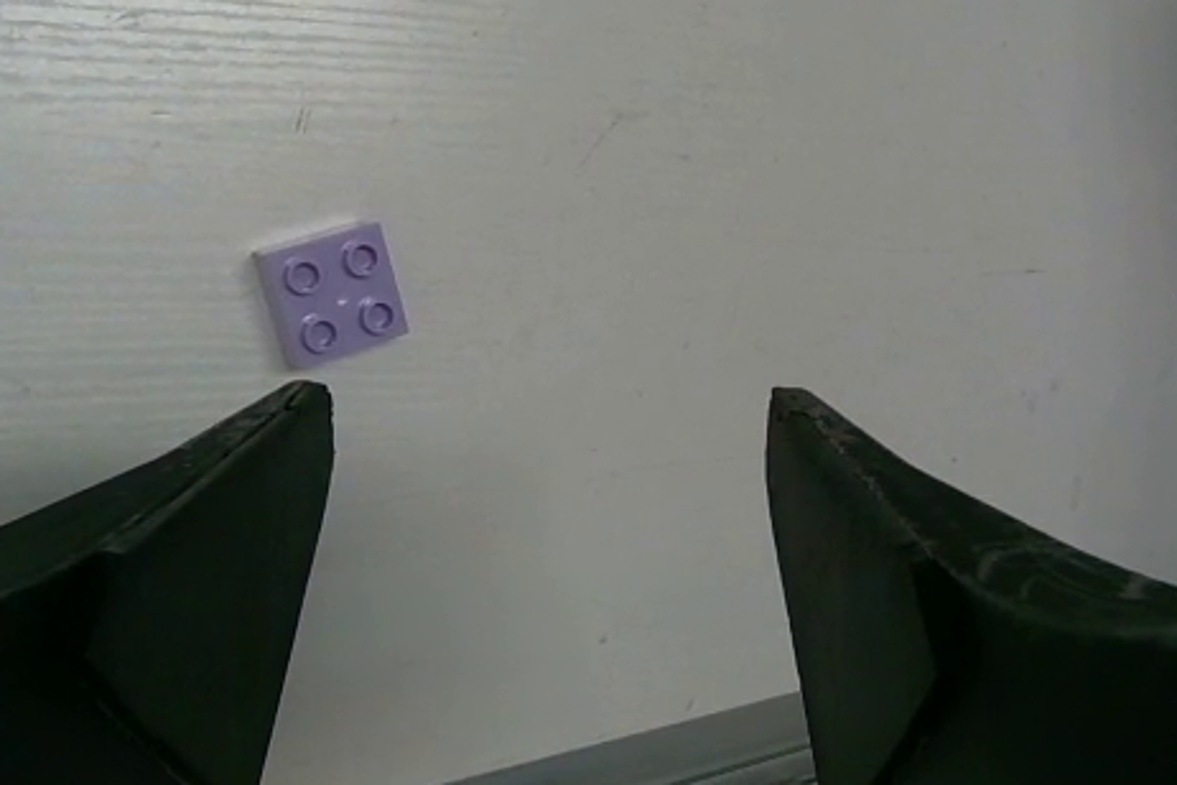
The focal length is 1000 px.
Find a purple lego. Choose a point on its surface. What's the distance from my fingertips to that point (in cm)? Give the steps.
Where the fingertips would meet: at (543, 407), depth ≈ 14.9 cm
Purple lego: at (329, 284), depth ≈ 26.3 cm
Ahead = object depth - fingertip depth = 26.3 - 14.9 = 11.4 cm
Right of the fingertips ≈ -6.0 cm
Down from the fingertips ≈ -2.0 cm
Straight-line distance = sqrt(ahead^2 + right^2 + down^2) = sqrt(11.4^2 + (-6.0)^2 + (-2.0)^2) = 13.0 cm
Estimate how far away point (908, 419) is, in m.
0.387
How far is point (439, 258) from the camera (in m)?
0.295
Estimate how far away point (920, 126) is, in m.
0.379
